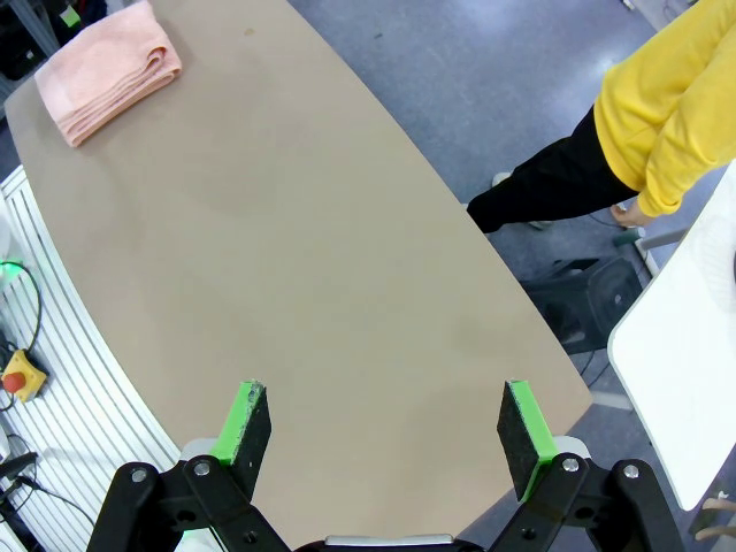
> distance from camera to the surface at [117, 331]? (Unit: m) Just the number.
0.566
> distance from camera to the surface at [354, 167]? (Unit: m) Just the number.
0.656
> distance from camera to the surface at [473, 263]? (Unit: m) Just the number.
0.668
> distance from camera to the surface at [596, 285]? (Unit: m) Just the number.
1.238
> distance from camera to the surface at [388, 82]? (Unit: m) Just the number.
1.637
